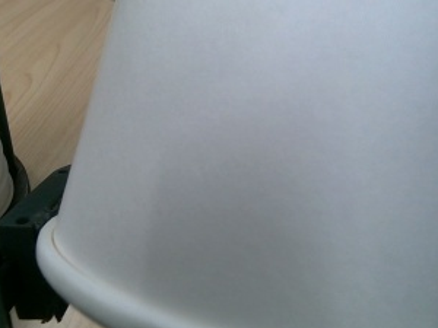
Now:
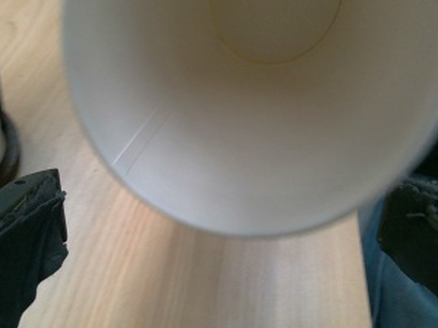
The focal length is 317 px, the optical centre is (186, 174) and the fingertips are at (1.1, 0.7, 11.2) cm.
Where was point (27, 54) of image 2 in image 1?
[40, 102]
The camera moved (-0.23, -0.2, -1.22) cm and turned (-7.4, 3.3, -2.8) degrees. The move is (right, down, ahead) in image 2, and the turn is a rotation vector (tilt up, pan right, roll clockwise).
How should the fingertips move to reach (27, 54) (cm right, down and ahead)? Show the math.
In image 1: (40, 102)
Lens distortion: small, but the shift is too small to rely on once the turn is undone
Estimated depth ~ 28.0 cm
Right of the camera ~ -14.2 cm
Down from the camera ~ -10.7 cm
Offset = (right, down, depth) - fingertips = (-14.2, -10.7, 28.0) - (1.1, 0.7, 11.2) = (-15.3, -11.4, 16.8) cm
Between the fingers? no
